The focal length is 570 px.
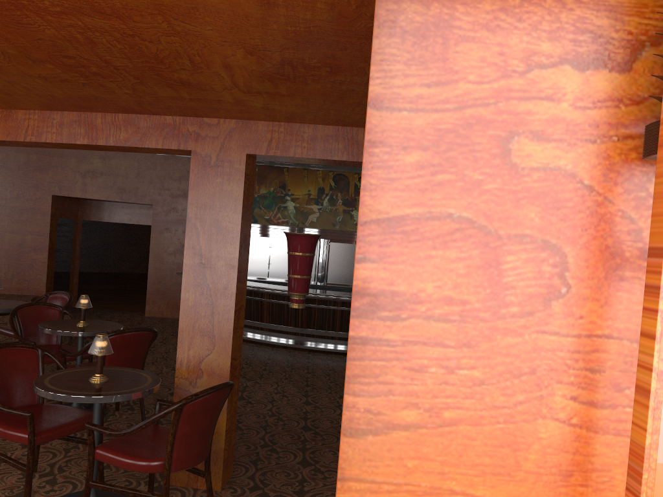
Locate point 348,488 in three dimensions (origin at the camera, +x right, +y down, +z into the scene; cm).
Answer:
(3, 38, 95)

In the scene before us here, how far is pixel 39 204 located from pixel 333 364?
273 inches

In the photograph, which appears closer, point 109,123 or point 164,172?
point 109,123

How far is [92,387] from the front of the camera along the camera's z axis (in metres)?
2.95

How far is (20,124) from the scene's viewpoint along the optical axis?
3680mm

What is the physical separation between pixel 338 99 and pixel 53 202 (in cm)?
1059

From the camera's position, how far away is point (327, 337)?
10.2 meters

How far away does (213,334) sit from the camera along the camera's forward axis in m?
3.47

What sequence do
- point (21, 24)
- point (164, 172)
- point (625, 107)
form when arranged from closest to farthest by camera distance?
point (625, 107) → point (21, 24) → point (164, 172)

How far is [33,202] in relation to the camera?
11510 millimetres

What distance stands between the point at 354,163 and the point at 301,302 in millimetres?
2547

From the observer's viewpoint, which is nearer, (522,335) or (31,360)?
(522,335)

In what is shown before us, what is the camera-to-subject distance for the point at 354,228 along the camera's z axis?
12974 mm

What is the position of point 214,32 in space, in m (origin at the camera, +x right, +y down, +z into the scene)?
(-0.40, -0.77, 1.96)

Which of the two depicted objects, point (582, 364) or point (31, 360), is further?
point (31, 360)

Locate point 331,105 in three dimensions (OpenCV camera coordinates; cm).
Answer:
(0, -76, 289)

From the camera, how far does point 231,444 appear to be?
3.66m

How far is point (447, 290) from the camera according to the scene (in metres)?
0.94

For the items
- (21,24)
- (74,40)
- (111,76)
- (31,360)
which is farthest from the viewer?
(31,360)

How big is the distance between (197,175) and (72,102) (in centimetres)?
81

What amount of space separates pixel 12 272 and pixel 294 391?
8.27 m

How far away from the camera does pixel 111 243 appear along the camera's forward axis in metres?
23.7

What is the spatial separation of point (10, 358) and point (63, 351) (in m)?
0.99
